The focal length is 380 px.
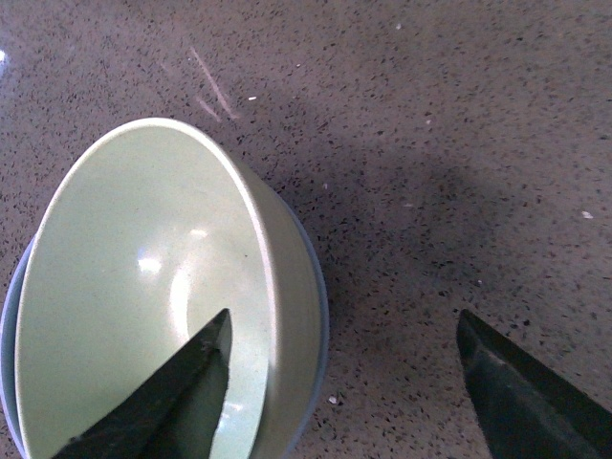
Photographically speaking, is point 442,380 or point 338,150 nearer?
point 442,380

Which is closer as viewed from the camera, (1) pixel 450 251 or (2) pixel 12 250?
(1) pixel 450 251

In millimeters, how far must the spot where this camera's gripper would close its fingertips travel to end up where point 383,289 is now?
83

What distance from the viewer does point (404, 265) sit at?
179 mm

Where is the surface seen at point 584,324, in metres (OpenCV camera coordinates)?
(0.115, 0.038, 0.156)

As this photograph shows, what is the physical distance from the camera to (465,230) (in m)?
0.176

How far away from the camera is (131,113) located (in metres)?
0.238

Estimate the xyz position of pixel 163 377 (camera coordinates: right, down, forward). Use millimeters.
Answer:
(-28, 28, 73)

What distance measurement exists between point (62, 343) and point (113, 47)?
0.199 m

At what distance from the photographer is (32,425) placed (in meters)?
0.138

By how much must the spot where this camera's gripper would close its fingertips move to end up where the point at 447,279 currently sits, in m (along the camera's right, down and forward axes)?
(0.056, -0.002, 0.073)

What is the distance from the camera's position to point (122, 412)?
0.064 metres

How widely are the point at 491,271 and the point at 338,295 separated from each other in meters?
0.070

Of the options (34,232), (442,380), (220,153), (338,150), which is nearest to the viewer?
(220,153)

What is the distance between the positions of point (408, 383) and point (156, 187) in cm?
13.9

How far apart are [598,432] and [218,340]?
72mm

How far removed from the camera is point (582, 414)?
0.065 meters

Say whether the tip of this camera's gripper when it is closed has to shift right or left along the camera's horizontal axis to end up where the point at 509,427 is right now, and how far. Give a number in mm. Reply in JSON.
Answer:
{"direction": "right", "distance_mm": 35}

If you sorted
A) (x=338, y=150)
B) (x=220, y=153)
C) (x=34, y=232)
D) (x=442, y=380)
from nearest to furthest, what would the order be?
(x=220, y=153), (x=442, y=380), (x=338, y=150), (x=34, y=232)

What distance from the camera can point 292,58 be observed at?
21.9 centimetres

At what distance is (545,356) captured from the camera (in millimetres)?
157

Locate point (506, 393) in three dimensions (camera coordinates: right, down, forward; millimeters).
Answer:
(42, 34, 79)

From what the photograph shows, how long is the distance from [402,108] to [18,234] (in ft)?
0.810

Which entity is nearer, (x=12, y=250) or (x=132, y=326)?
(x=132, y=326)

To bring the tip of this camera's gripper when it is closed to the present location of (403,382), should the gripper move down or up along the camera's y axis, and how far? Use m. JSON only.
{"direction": "down", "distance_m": 0.043}

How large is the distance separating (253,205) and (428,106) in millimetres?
138

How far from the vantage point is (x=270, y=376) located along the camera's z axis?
88 mm
